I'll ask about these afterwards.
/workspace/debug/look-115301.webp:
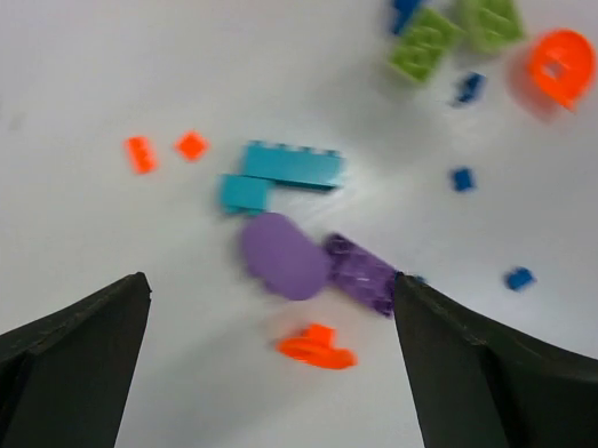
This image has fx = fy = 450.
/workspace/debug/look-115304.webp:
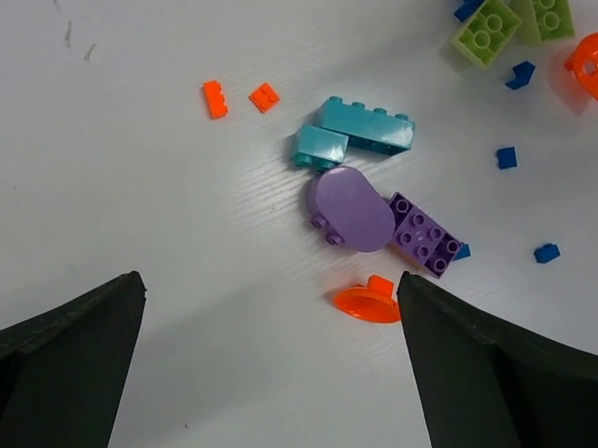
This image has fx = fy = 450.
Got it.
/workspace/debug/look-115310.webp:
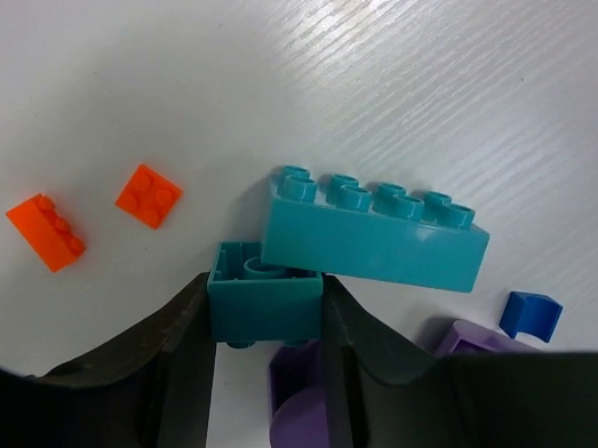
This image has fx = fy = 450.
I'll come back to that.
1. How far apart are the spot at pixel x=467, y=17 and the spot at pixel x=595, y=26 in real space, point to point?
The spot at pixel x=595, y=26 lies at a distance from the spot at pixel x=467, y=17 of about 0.042 m.
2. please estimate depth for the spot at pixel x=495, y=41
The z-distance from the camera to the spot at pixel x=495, y=41 is 0.142 m.
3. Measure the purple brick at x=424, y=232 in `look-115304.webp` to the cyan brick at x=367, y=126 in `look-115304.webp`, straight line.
A string stretched from the purple brick at x=424, y=232 in `look-115304.webp` to the cyan brick at x=367, y=126 in `look-115304.webp` would measure 0.085 m.
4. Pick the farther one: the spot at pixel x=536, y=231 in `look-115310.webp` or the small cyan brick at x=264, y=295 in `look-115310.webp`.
Measured from the camera, the farther of the spot at pixel x=536, y=231 in `look-115310.webp` and the small cyan brick at x=264, y=295 in `look-115310.webp` is the spot at pixel x=536, y=231 in `look-115310.webp`.
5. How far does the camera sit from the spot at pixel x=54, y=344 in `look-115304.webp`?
The distance between the camera and the spot at pixel x=54, y=344 in `look-115304.webp` comes out to 0.092 m.
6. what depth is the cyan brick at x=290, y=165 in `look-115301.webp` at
The picture puts the cyan brick at x=290, y=165 in `look-115301.webp` at a depth of 0.283 m.
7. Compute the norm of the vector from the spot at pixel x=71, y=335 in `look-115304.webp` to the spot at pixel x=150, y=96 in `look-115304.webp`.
The direct distance between the spot at pixel x=71, y=335 in `look-115304.webp` and the spot at pixel x=150, y=96 in `look-115304.webp` works out to 0.236 m.
